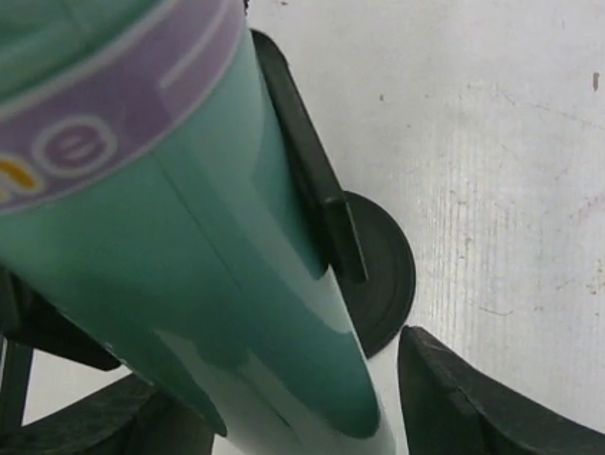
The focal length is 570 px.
> how far away is the spot at pixel (377,2) from the camera in this shot
Answer in inches.
15.2 inches
> Give the range difference of the spot at pixel (532,362) relative to the spot at pixel (531,411). Answer in inches.
9.0 inches
> Tell me the distance from the camera to the spot at pixel (515,378). Answer in inches.
12.4 inches
